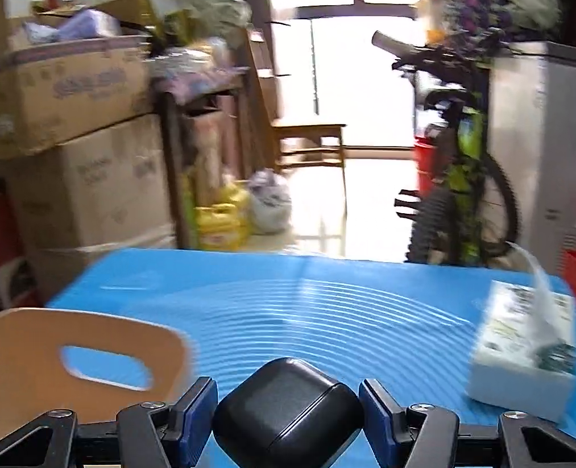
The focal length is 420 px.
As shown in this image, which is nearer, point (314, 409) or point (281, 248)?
point (314, 409)

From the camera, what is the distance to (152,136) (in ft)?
3.841

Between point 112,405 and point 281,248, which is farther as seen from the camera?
point 281,248

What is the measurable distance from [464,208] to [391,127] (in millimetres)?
2338

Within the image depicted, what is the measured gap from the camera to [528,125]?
4.140 feet

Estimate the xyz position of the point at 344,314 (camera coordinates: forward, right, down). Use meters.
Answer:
(0.456, 0.061, 0.087)

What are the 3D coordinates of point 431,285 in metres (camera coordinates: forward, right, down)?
(0.498, 0.176, 0.061)

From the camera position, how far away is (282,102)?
2.380 m

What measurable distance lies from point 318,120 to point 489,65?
2.747 ft

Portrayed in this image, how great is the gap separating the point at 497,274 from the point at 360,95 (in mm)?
2700

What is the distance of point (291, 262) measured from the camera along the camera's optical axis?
1.902ft

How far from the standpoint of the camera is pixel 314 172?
253.7 cm

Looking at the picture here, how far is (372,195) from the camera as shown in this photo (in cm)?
225.7

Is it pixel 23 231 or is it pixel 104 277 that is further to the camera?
pixel 23 231

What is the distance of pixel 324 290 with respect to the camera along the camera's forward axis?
50.4 cm

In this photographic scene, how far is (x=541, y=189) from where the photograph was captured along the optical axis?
1.204 meters

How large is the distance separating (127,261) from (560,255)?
132.4 cm

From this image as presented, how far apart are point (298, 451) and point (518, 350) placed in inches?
10.37

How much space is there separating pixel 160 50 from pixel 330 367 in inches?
54.58

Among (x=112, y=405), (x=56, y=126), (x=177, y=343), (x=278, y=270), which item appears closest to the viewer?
(x=177, y=343)

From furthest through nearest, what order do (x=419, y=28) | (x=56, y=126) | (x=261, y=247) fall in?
(x=419, y=28) → (x=261, y=247) → (x=56, y=126)

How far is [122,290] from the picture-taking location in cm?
53.9

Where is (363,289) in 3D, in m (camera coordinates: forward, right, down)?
(0.502, 0.091, 0.065)
